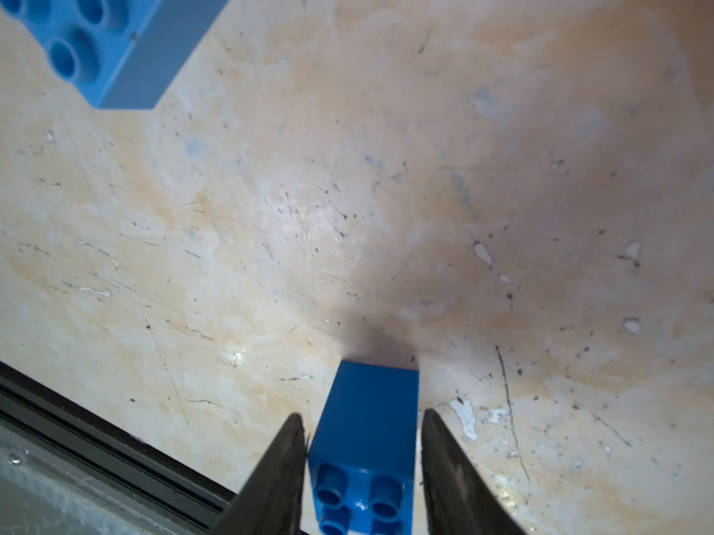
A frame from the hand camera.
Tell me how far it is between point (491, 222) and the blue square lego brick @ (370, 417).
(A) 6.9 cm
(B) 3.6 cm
(A) 6.9 cm
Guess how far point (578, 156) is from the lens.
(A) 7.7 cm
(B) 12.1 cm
(A) 7.7 cm
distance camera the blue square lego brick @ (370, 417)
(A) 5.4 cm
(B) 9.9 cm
(B) 9.9 cm
